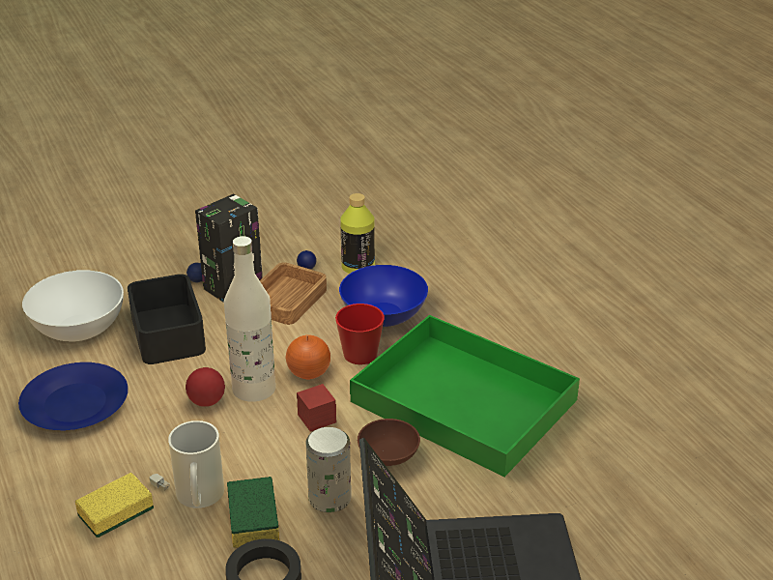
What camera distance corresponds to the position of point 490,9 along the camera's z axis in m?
3.52

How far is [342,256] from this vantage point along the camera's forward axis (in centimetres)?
230.6

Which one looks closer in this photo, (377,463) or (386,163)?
(377,463)

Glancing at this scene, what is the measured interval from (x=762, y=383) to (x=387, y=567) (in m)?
0.88

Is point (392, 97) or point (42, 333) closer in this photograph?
point (42, 333)

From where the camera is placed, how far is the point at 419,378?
2.03 m

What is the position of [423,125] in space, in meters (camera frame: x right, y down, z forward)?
(0.092, -0.409, 2.863)

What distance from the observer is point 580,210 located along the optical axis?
252.0 cm

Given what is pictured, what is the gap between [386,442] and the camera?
6.203 ft

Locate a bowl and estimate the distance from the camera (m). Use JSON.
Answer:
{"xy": [391, 440], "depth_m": 1.893}

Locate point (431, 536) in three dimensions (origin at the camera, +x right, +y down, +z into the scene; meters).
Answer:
(0.067, 0.365, 1.709)

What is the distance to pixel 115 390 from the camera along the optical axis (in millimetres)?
1989

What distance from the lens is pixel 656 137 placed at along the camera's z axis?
9.214 ft

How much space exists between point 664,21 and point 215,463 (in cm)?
227.4

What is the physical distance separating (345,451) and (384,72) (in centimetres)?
164.3

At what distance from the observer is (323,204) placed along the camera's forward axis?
253.9cm

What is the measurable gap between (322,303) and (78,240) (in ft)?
1.87

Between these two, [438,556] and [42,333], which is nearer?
[438,556]
